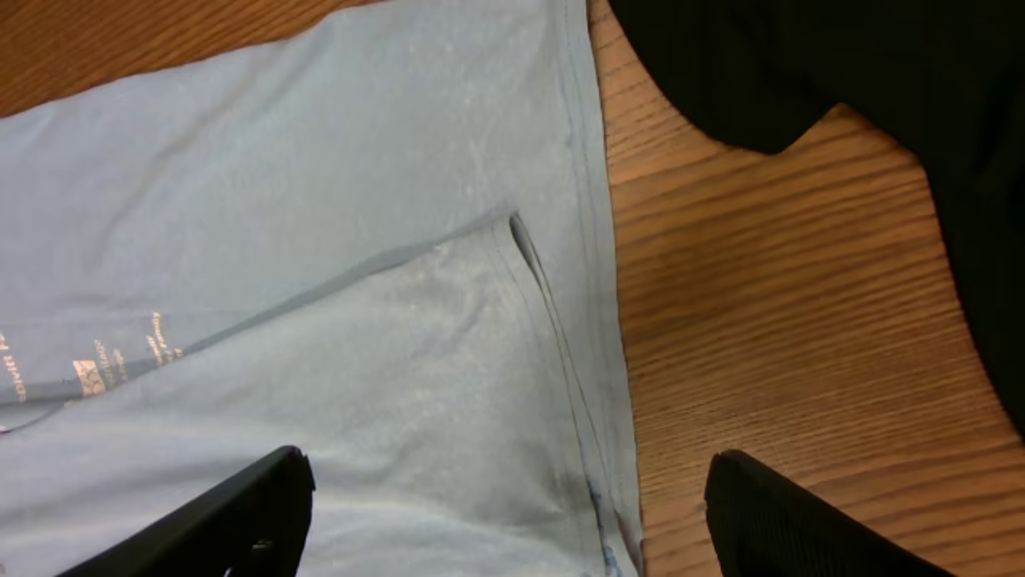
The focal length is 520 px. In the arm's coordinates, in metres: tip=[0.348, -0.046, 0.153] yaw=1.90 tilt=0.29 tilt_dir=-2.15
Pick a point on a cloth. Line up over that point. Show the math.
Cloth: at (244, 177)
Going straight down, the gripper lands at: (569, 291)
Error right in the image ≈ -0.172 m
Error up in the image ≈ 0.053 m
Image right, in the arm's axes = (cos(yaw), sin(yaw)) = (cos(1.90), sin(1.90)) = (-0.323, 0.946)
Image up, in the arm's axes = (-sin(yaw), cos(yaw)) = (-0.946, -0.323)
Move = error right × image right + error up × image up = -0.172 × (-0.323, 0.946) + 0.053 × (-0.946, -0.323) = (0.005, -0.180) m
Goal = tip + move = (0.348, -0.046) + (0.005, -0.180) = (0.353, -0.226) m
Length of the move = √(0.005² + (-0.180)²) = 0.180 m
Already lined up (within 0.02 m)? 0.180 ≥ 0.02, so no
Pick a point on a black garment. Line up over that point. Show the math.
Black garment: at (756, 63)
Going straight down, the gripper lands at: (569, 291)
Error right in the image ≈ 0.072 m
Error up in the image ≈ 0.099 m
Image right, in the arm's axes = (cos(yaw), sin(yaw)) = (cos(1.90), sin(1.90)) = (-0.323, 0.946)
Image up, in the arm's axes = (-sin(yaw), cos(yaw)) = (-0.946, -0.323)
Move = error right × image right + error up × image up = 0.072 × (-0.323, 0.946) + 0.099 × (-0.946, -0.323) = (-0.117, 0.036) m
Goal = tip + move = (0.348, -0.046) + (-0.117, 0.036) = (0.231, -0.010) m
Length of the move = √((-0.117)² + 0.036²) = 0.122 m
Already lined up (within 0.02 m)? 0.122 ≥ 0.02, so no
